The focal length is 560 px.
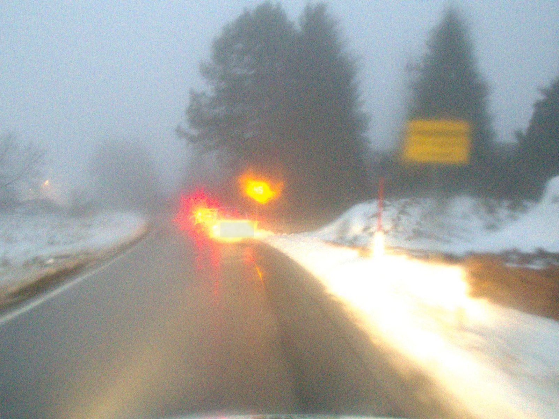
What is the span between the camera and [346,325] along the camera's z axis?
7.34m

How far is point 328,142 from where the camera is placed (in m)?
27.0

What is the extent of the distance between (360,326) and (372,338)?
526 mm

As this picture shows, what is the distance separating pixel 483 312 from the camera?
7.17 meters

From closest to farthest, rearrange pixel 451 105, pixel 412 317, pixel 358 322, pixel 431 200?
pixel 412 317, pixel 358 322, pixel 431 200, pixel 451 105

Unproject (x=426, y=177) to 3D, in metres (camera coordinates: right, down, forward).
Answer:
(7.30, -1.50, 28.13)

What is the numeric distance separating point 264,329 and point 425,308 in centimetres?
204

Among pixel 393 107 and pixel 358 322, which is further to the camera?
pixel 393 107

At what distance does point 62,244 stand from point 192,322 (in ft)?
46.7

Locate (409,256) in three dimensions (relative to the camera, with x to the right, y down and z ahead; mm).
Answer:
(2322, 803, 10154)

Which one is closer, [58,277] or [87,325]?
[87,325]

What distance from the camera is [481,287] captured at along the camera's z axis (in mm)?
7387

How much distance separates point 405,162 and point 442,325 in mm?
2486

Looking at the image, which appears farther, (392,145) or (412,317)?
(392,145)

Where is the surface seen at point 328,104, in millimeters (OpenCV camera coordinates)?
(2400, -4859, 27471)

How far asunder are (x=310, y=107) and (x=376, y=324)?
21.3 metres

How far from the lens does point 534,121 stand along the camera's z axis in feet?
104

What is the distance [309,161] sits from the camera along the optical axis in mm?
26505

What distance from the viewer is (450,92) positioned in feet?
90.5

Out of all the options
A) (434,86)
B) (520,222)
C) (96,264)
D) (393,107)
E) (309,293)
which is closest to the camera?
(393,107)

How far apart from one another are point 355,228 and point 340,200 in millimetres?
7009

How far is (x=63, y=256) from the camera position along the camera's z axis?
15.9m

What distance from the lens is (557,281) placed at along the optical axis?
24.8ft
